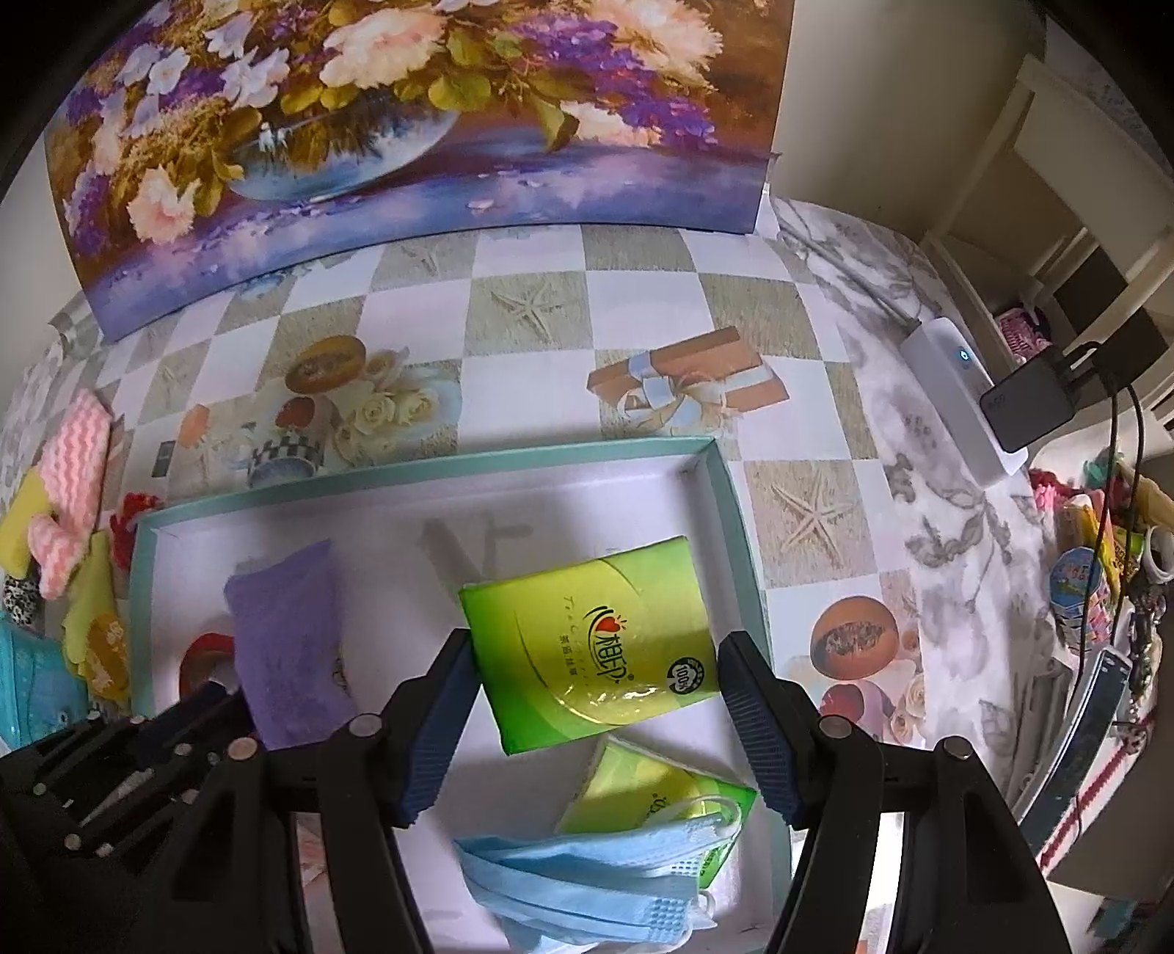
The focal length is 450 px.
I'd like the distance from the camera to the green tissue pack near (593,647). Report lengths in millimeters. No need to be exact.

Around 110 mm

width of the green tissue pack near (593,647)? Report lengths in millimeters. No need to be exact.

Around 60 mm

